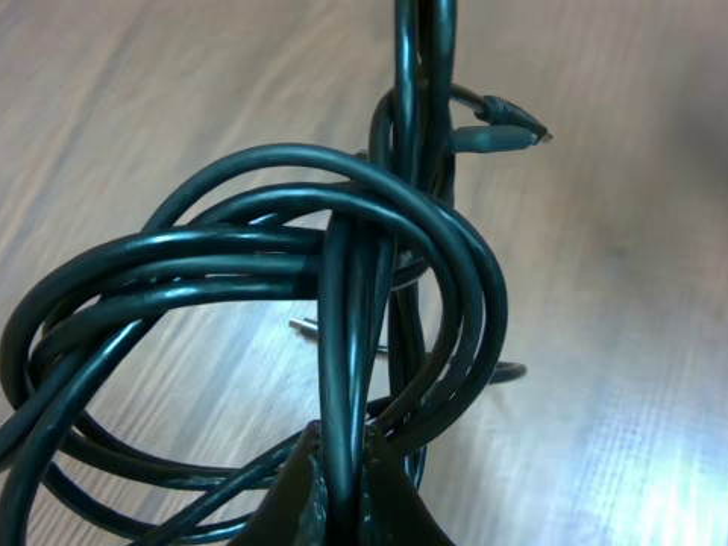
<question>From this vantage point, how far off is pixel [141, 357]? Use a full sentence.</question>
<answer>The scene depth at pixel [141, 357] is 28.9 cm.</answer>
<question>At what distance from the camera does pixel [590, 37] appear? Use a full sentence.</question>
<answer>Pixel [590, 37] lies at roughly 35.3 cm from the camera.</answer>
<question>Tell me the distance from the viewpoint to pixel [592, 62]. Use a full sentence.</question>
<answer>The camera sees pixel [592, 62] at a depth of 34.6 cm.</answer>
